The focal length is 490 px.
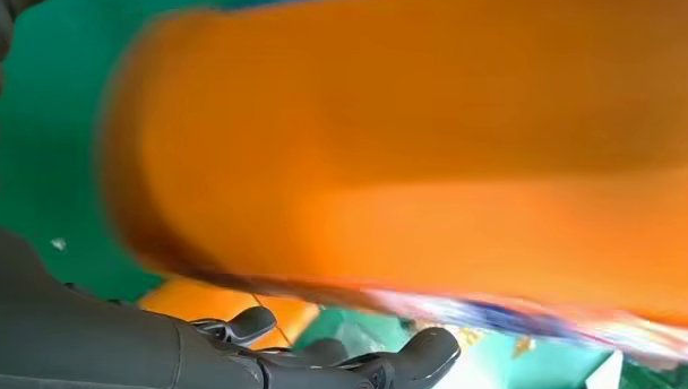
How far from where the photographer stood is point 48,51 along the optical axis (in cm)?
19.9

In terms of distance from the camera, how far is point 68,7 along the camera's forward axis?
198mm

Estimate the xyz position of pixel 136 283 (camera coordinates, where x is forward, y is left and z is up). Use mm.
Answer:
(259, 113, -48)

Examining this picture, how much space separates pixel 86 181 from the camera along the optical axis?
226 mm

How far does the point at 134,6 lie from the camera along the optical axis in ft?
0.696

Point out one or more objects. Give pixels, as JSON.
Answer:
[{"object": "bottle", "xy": [487, 140]}]

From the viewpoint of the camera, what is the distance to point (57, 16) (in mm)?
197

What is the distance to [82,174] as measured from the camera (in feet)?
0.732

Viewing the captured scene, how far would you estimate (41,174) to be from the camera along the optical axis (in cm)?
21.3

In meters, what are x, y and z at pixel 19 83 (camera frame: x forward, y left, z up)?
(0.197, 0.132, 0.045)

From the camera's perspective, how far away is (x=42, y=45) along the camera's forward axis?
0.197 m

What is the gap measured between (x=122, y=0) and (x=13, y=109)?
6.4 centimetres
